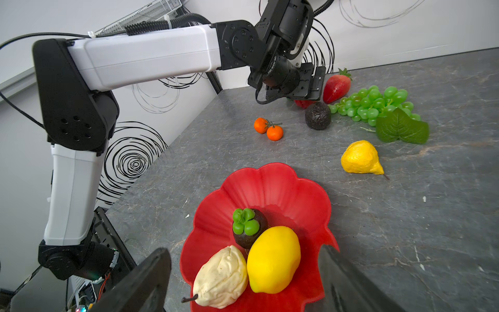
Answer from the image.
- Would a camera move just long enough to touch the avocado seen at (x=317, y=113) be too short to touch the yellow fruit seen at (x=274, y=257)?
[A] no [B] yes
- A
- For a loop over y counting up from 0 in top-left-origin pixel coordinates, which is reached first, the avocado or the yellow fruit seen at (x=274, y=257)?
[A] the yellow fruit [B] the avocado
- B
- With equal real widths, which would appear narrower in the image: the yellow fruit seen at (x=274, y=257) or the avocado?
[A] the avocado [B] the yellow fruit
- A
